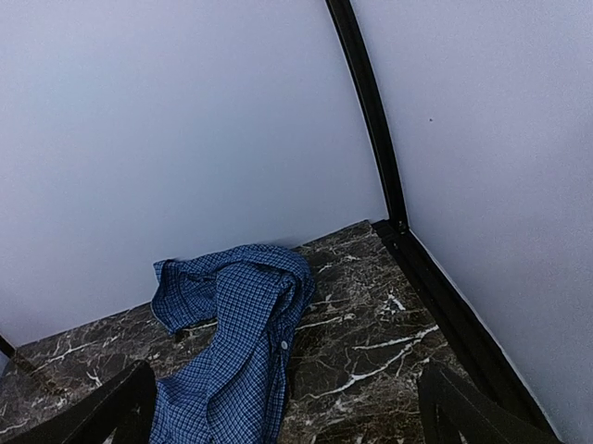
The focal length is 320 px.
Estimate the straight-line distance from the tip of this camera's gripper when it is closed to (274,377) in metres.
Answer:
0.32

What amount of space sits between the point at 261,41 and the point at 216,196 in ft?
0.93

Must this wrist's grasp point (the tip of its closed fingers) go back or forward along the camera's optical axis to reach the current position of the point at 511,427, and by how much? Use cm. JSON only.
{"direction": "back", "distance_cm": 4.3}

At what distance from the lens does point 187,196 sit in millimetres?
556

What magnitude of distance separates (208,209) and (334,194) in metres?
0.24

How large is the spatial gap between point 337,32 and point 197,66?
23.1 centimetres

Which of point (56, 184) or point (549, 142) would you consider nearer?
point (549, 142)

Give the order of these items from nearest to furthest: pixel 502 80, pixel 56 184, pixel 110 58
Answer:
pixel 502 80 < pixel 110 58 < pixel 56 184

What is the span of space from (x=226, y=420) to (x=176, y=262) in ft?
1.09

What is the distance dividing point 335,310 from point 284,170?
25.6 cm

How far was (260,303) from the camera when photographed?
41.7cm

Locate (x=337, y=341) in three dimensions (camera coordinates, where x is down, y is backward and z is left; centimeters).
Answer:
(16.3, -41.1, -6.8)

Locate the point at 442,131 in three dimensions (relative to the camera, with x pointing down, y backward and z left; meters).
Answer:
(-0.107, -0.333, -0.181)

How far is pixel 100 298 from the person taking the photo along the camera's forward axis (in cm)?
63.8

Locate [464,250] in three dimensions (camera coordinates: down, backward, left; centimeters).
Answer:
(3.7, -37.8, -23.6)

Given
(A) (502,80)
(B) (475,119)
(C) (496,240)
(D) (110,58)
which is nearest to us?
(A) (502,80)

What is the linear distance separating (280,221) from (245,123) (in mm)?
197

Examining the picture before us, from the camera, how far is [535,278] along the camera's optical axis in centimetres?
22.9

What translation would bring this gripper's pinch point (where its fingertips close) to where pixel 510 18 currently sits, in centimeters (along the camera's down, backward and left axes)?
(-19.2, -5.4, -15.1)

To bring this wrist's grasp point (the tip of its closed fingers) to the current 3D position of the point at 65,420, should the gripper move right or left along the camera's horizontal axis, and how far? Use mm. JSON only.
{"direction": "left", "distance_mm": 53}

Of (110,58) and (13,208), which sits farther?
(13,208)

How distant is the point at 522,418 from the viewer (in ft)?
0.73

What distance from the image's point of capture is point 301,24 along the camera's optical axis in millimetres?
442

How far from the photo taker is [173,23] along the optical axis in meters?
0.41

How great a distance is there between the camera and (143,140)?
0.50 meters

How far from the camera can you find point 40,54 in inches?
15.33

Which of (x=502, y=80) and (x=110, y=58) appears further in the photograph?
(x=110, y=58)
